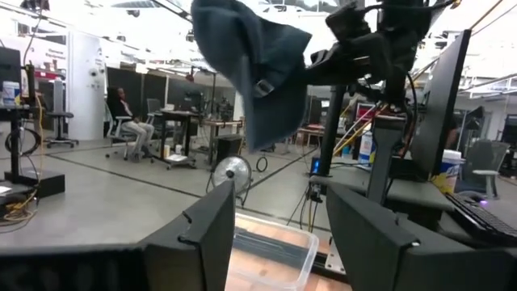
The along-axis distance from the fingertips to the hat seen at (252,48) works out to 0.27 m.
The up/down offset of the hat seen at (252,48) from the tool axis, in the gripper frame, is 0.06 m up.
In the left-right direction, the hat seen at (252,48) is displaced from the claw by 0.02 m to the left.
